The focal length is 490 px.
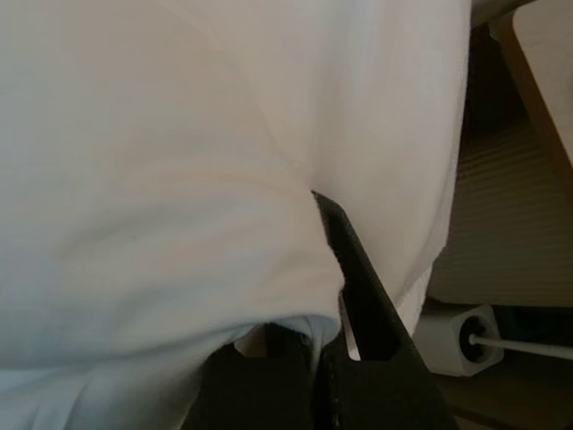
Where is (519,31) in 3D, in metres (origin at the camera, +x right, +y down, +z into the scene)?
(0.195, -0.153, 0.426)

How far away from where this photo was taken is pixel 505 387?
0.798 metres

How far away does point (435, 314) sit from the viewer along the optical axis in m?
0.875

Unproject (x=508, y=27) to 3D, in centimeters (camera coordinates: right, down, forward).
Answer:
(18.6, -15.7, 42.9)

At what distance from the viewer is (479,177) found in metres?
0.690

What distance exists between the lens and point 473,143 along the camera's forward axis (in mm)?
686

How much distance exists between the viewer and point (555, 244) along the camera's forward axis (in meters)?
0.628

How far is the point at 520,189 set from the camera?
25.22 inches

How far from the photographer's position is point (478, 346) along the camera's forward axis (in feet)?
2.851

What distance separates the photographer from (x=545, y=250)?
0.645 metres

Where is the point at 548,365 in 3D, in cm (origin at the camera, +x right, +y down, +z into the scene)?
(42.1, 24.3, 80.6)

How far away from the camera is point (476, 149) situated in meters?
0.686
